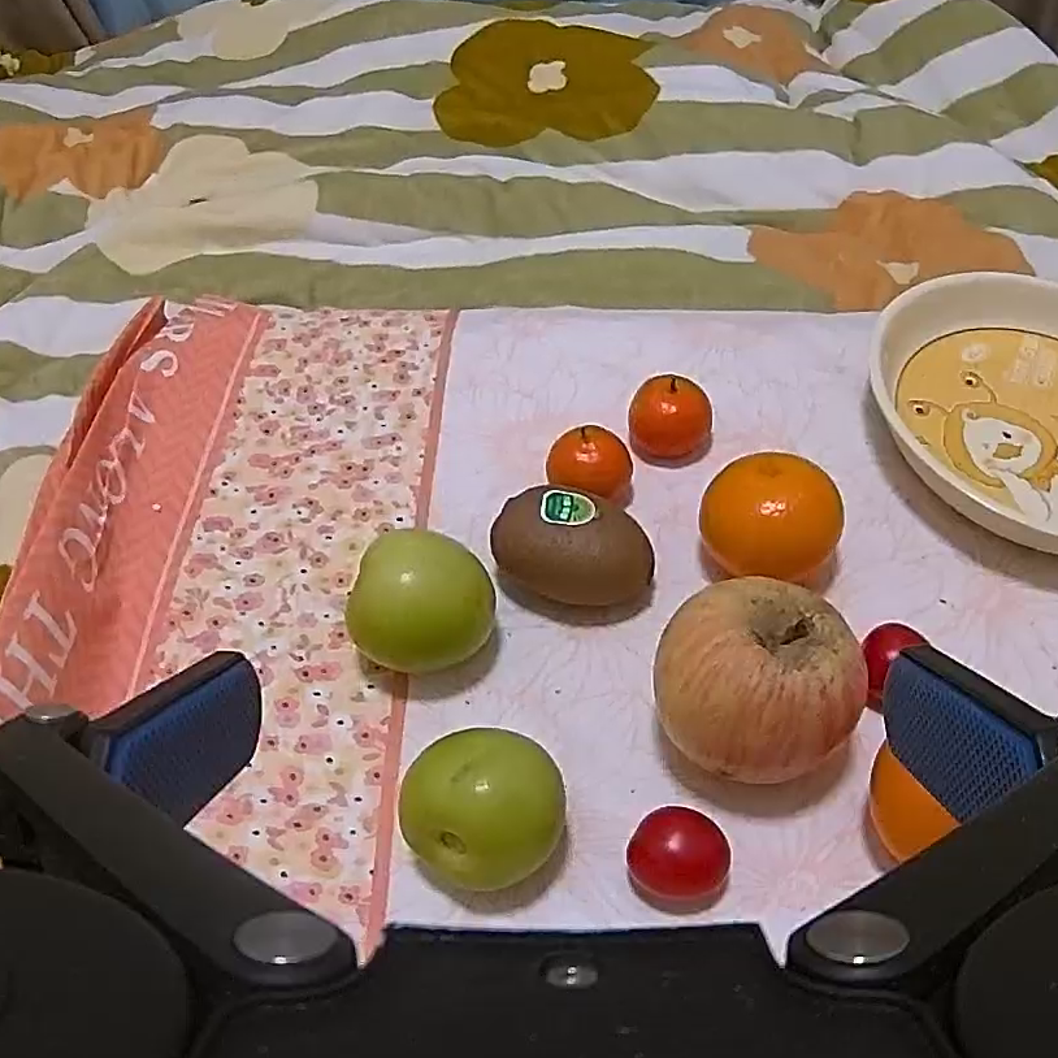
What is the longest measurement of the kiwi near x=569, y=547? Answer in m. Roughly is fine. Tell me briefly.
=> In the real world, the longest dimension of the kiwi near x=569, y=547 is about 0.07 m.
Teleop here, how wide is the kiwi near x=569, y=547 so I can set the jaws? Answer in m. Roughly is fine. Tell me briefly.
=> The width of the kiwi near x=569, y=547 is 0.04 m.
What's the range from the camera to the kiwi near x=569, y=547? Answer in m. Roughly is fine. Tell me briefly.
=> Looking through the camera, the kiwi near x=569, y=547 is about 0.37 m away.
